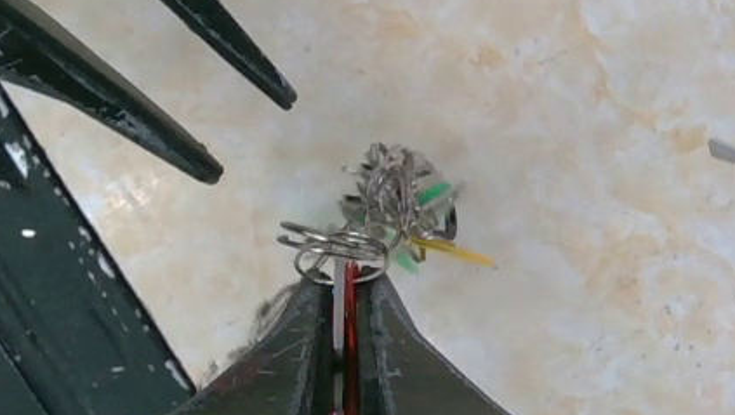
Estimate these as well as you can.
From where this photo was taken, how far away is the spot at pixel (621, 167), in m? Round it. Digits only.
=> 0.38
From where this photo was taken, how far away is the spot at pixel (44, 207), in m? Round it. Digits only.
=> 0.36
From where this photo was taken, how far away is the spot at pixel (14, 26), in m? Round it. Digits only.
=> 0.13
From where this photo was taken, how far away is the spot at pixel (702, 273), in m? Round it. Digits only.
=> 0.39
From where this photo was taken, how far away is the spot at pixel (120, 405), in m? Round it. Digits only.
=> 0.37
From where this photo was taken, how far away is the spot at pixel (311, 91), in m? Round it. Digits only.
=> 0.37
